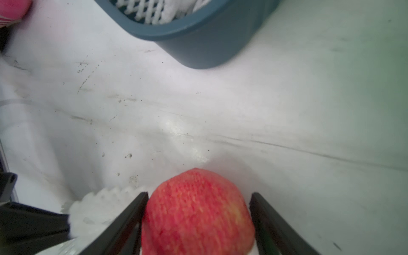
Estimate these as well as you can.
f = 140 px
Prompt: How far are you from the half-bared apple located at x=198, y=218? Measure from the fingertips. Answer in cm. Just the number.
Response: 2.6

